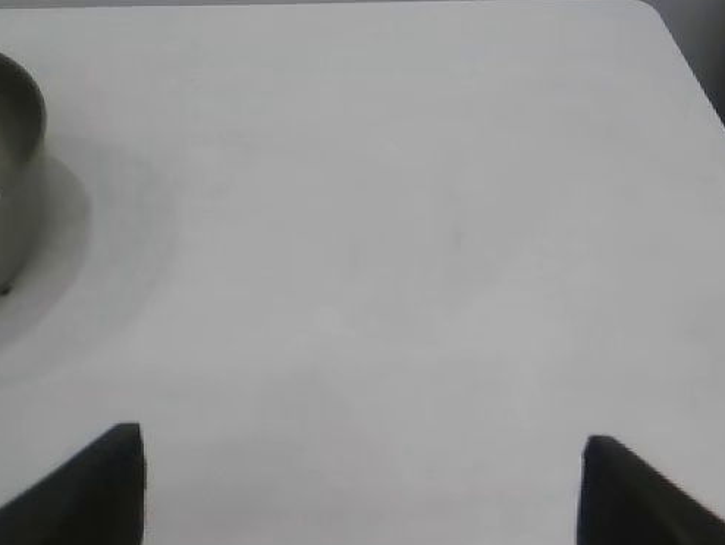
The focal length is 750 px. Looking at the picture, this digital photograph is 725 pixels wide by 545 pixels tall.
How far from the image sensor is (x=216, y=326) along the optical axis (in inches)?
16.99

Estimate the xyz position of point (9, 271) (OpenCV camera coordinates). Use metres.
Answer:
(-0.198, -0.001, 0.429)

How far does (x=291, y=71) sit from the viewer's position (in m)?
0.610

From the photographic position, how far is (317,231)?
0.483 metres

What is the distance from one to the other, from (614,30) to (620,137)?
149 mm

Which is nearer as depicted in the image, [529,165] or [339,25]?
[529,165]

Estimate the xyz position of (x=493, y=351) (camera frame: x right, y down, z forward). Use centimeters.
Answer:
(7.3, 4.4, 41.6)

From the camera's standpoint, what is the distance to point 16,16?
673 millimetres

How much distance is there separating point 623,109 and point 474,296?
0.225 meters

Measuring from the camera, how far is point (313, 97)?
585 millimetres

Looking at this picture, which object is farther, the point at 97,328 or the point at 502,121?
the point at 502,121

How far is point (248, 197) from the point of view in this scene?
507mm

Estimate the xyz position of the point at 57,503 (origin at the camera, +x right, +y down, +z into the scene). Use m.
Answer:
(-0.037, 0.028, 0.093)

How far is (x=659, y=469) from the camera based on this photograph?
367mm

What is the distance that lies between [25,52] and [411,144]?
1.106ft

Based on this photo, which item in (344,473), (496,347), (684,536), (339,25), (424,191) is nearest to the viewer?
(684,536)

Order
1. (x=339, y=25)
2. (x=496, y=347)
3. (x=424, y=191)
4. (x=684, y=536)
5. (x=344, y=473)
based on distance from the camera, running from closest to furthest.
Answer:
(x=684, y=536)
(x=344, y=473)
(x=496, y=347)
(x=424, y=191)
(x=339, y=25)

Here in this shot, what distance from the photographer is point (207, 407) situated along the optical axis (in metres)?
0.395

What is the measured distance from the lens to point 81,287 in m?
0.454

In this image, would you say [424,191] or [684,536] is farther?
[424,191]

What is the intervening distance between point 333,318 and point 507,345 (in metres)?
0.100

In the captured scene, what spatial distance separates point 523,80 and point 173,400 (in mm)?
371

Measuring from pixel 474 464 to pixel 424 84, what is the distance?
1.085ft
